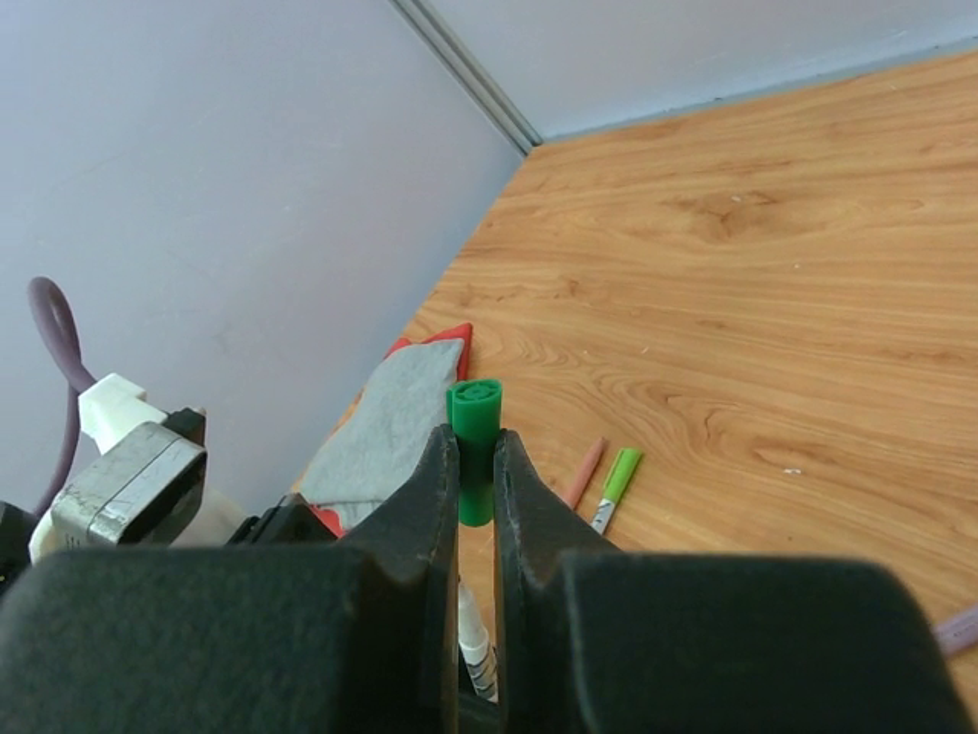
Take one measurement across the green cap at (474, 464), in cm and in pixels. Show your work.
Actual span ≈ 3.7 cm
Endpoints: (474, 379), (474, 526)
Span in pixels = 526 - 379 = 147 px
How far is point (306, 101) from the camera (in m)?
0.76
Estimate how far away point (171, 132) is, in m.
0.69
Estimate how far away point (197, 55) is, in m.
0.69
